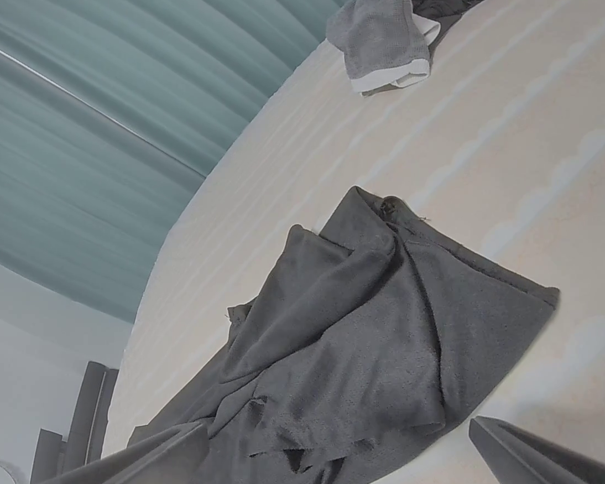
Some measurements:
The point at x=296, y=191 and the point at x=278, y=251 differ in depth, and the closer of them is the point at x=278, y=251.
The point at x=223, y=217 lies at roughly 67 cm from the camera.
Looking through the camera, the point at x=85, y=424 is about 156 cm away.
